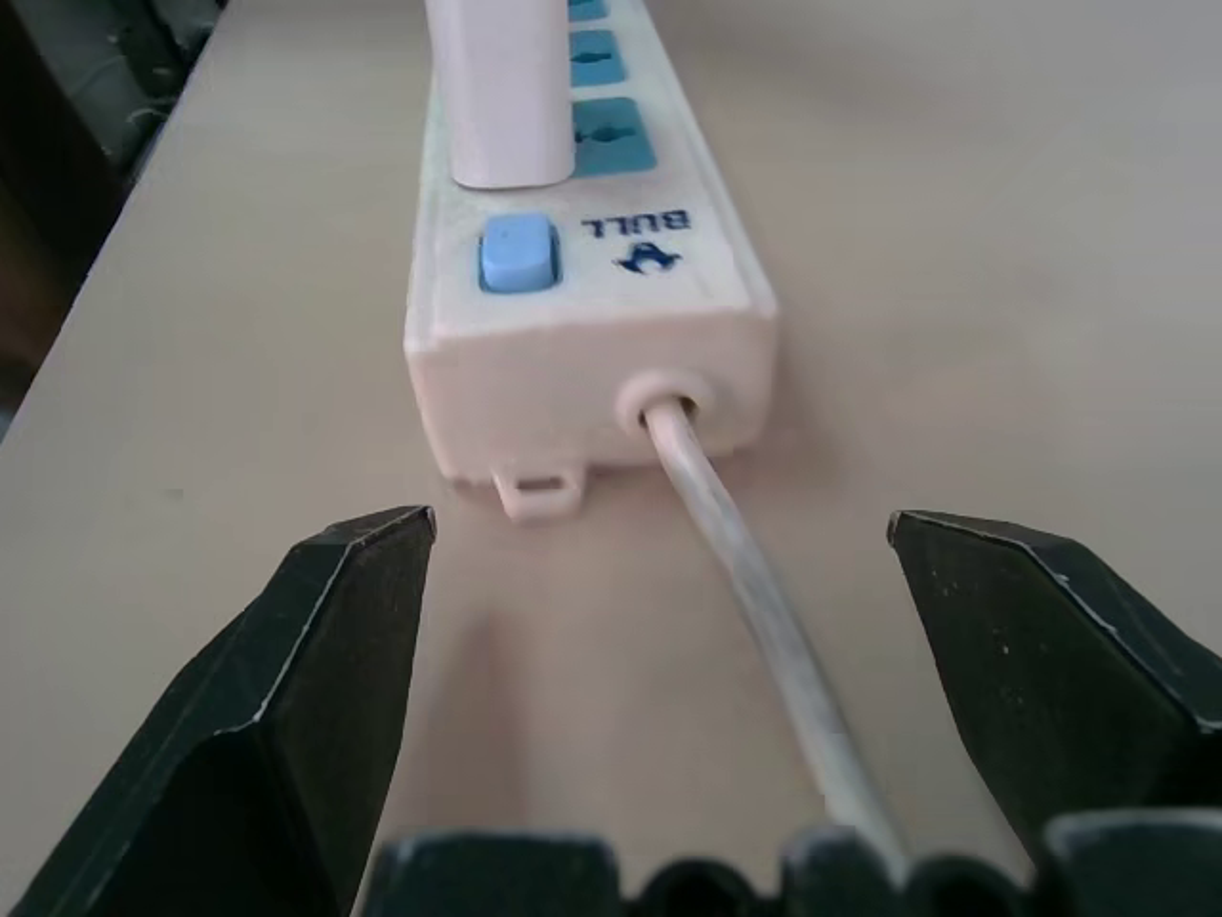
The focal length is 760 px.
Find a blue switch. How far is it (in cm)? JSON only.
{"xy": [512, 255], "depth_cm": 11.7}
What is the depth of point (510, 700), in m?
0.106
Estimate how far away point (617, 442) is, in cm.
12.4
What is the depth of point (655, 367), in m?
0.116
